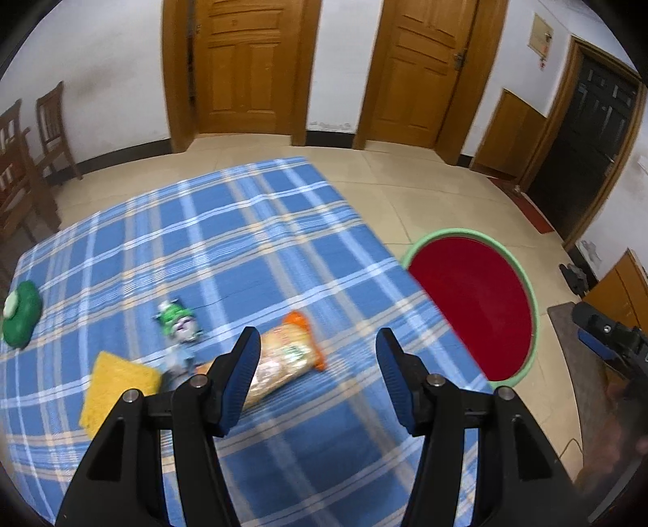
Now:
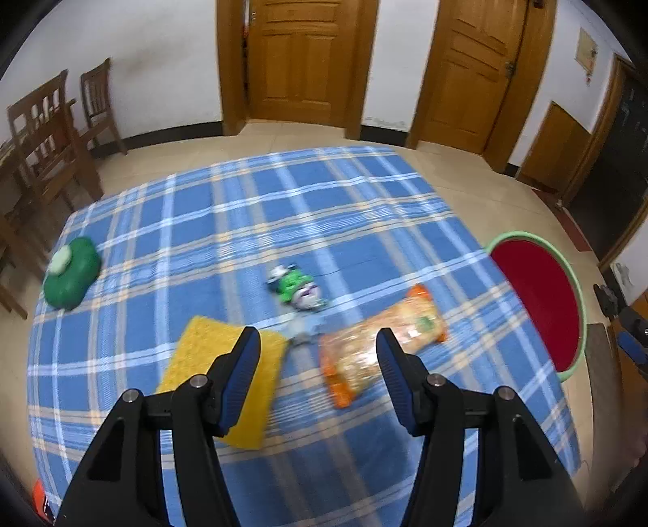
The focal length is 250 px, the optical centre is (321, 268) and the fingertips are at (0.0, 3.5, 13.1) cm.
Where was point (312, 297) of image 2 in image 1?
[186, 331]
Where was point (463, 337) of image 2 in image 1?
[354, 362]
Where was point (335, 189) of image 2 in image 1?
[232, 212]
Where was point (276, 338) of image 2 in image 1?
[150, 372]
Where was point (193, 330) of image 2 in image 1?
[100, 364]
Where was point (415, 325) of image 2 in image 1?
[281, 356]
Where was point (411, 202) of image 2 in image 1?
[311, 216]
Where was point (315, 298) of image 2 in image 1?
[189, 332]
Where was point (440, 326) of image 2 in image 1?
[314, 355]
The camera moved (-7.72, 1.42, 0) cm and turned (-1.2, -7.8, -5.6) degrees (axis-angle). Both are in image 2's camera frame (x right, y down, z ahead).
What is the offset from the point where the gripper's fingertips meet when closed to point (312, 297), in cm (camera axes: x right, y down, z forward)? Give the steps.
In image 1: (186, 331)
Lens distortion: too large to triangulate
Depth ≈ 18.0 cm
Right of the camera = (x - centre x) · depth / focal length = (312 - 321) · 18.0 / 250 = -0.6 cm
Down from the camera = (y - centre y) · depth / focal length = (297 - 268) · 18.0 / 250 = 2.1 cm
Offset = (right, down, depth) - fingertips = (-0.6, 2.1, 18.0) - (0.0, 3.5, 13.1) = (-0.6, -1.4, 4.9) cm
Between the fingers? no
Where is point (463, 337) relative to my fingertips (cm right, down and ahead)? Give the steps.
In image 1: (354, 362)
Lens distortion: too large to triangulate
Depth ≈ 18.1 cm
Right of the camera ≈ 12.1 cm
Down from the camera ≈ 5.9 cm
Offset = (right, down, depth) - fingertips = (12.1, 5.9, 18.1) - (0.0, 3.5, 13.1) = (12.1, 2.4, 5.0) cm
Between the fingers? no
